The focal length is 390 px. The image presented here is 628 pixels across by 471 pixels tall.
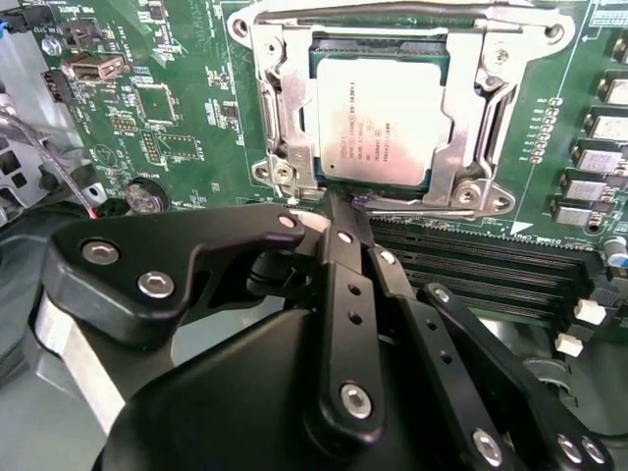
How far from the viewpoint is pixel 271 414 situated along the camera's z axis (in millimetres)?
62

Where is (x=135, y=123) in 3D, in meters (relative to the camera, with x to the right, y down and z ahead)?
(-0.078, -0.049, 0.171)

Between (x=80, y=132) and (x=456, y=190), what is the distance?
173 millimetres

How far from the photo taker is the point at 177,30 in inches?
5.43

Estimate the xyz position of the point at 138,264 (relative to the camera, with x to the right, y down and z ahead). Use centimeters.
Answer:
(-3.3, 0.6, 7.3)

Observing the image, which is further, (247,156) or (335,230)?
(247,156)

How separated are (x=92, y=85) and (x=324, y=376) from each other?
164 mm

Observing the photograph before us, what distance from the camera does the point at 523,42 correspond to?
0.347 feet

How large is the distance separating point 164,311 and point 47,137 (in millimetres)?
207

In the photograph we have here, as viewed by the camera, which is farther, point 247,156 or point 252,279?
point 247,156

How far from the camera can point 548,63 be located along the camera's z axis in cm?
10.9

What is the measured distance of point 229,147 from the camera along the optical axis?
163 millimetres

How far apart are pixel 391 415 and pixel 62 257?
0.066 m

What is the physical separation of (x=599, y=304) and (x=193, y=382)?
0.457ft

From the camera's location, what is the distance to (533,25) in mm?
104

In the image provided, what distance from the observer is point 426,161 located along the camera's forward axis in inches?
5.20

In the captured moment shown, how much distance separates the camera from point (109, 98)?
167mm

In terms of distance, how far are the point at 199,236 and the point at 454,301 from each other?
7.8 centimetres

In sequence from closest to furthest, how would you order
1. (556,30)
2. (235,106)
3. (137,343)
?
(137,343), (556,30), (235,106)

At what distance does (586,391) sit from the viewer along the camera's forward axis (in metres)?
0.153

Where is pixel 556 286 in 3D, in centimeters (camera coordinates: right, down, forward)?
(9.5, 2.1, 15.0)

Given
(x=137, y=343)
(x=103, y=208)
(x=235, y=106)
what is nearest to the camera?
(x=137, y=343)
